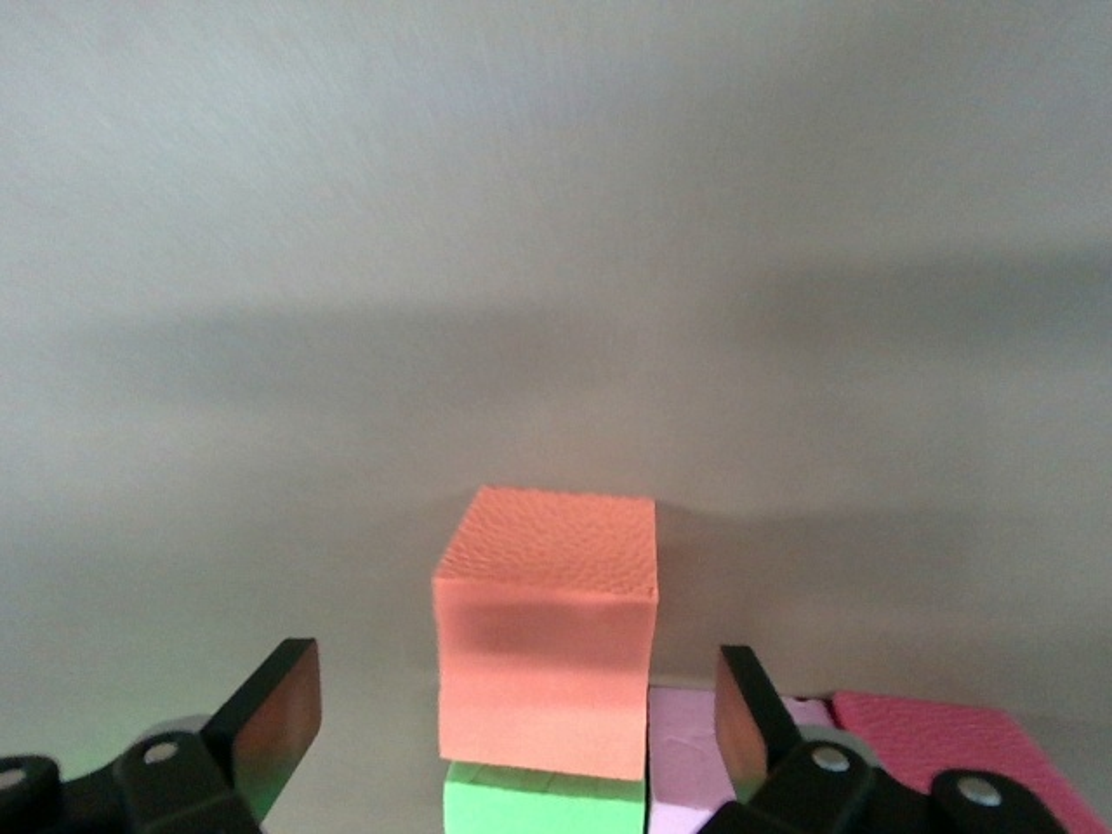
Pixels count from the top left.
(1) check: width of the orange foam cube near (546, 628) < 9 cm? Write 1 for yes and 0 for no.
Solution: 1
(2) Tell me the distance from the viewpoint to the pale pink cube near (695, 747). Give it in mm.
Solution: about 218 mm
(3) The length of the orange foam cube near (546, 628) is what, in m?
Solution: about 0.08 m
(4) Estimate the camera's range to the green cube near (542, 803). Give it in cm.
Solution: about 20 cm
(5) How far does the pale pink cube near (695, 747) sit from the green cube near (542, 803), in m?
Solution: about 0.05 m
